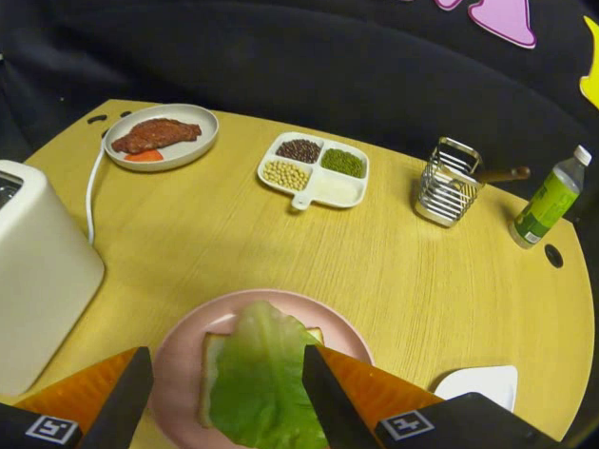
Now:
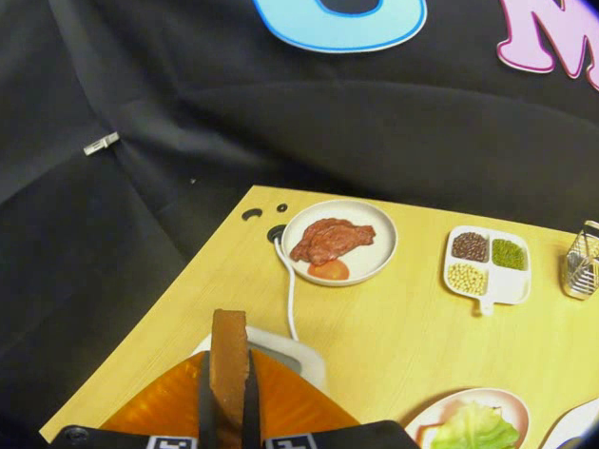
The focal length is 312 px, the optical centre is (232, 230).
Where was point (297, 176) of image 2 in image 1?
[152, 93]
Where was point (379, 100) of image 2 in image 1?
[225, 16]
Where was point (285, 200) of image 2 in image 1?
[131, 108]
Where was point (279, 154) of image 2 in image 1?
[138, 72]
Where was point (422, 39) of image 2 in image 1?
out of view
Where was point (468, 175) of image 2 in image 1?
[312, 90]
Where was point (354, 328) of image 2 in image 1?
[149, 211]
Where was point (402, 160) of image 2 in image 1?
[244, 73]
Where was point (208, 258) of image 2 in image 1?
[44, 158]
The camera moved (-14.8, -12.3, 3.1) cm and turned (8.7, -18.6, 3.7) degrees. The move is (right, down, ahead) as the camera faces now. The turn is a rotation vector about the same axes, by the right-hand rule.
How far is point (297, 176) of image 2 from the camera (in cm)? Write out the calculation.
Match in image 1: (152, 93)
Lens distortion: too large to triangulate
Depth: about 72.0 cm
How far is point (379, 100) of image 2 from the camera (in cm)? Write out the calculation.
Match in image 1: (225, 16)
Lens distortion: too large to triangulate
Depth: about 46.7 cm
